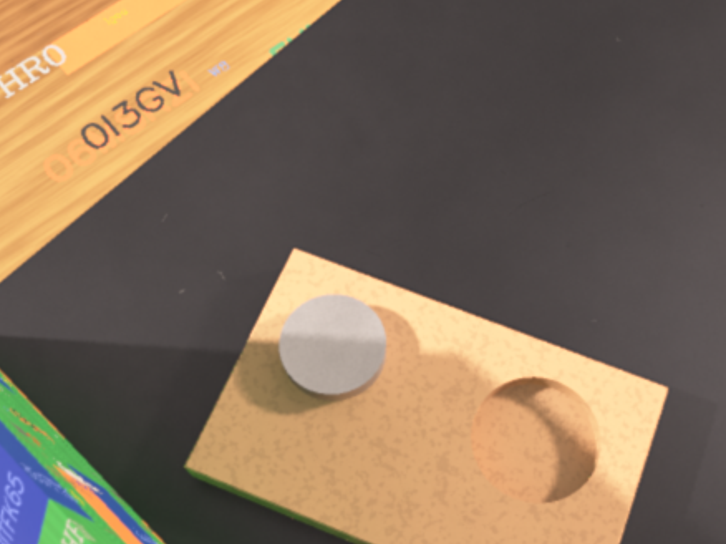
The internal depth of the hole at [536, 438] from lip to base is 0.7 centimetres.
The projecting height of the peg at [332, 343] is 0.6 centimetres.
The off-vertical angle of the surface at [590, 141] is 90 degrees.
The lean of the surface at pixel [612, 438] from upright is 90 degrees.
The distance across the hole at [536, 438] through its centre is 3.7 centimetres.
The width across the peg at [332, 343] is 3.0 centimetres.
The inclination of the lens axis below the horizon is 64 degrees.
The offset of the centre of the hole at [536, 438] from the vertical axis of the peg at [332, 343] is 6.3 centimetres.
